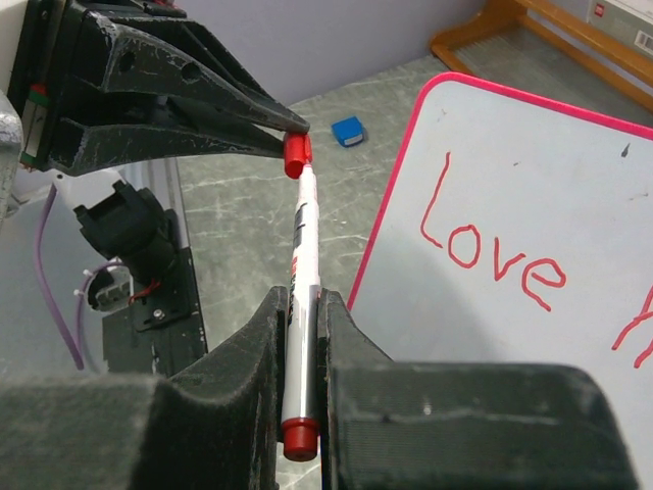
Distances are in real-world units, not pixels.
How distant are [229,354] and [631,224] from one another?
0.260 metres

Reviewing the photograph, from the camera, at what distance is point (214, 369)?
3.30 inches

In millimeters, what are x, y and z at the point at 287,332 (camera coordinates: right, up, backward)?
(-11, -24, -121)

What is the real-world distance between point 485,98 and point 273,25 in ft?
1.699

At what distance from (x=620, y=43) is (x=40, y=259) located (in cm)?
81.0

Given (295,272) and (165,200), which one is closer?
(295,272)

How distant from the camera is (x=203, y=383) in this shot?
7.5 cm

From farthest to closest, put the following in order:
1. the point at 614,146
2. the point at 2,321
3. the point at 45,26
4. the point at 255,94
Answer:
the point at 2,321
the point at 614,146
the point at 255,94
the point at 45,26

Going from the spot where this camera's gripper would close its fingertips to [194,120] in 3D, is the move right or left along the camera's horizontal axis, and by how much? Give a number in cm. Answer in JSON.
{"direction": "left", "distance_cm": 5.4}

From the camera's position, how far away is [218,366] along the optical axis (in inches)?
3.33

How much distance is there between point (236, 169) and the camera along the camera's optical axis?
71.2cm

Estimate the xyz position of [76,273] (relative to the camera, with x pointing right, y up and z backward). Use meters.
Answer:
(-0.357, -0.040, -0.629)

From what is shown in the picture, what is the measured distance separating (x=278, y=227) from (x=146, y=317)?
205 millimetres

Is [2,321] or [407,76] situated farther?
[407,76]

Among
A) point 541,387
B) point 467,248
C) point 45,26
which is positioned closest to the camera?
point 541,387

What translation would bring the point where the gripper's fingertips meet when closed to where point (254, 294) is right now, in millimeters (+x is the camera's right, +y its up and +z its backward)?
(-85, -44, -404)

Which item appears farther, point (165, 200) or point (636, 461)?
point (165, 200)

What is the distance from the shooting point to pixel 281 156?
0.762 feet

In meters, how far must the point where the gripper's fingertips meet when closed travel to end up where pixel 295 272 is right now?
0.011

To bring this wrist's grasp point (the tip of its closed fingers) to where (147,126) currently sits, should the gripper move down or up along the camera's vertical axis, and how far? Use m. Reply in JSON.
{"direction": "up", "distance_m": 0.067}

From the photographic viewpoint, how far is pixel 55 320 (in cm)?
56.3

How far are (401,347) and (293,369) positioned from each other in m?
0.278

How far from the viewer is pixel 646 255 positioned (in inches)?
9.97

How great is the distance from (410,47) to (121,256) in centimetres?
61.5

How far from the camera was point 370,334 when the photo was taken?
39.5 centimetres

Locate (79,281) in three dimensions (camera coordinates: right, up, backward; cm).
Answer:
(-34.7, -5.1, -61.8)

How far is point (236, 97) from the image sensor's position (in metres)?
0.198
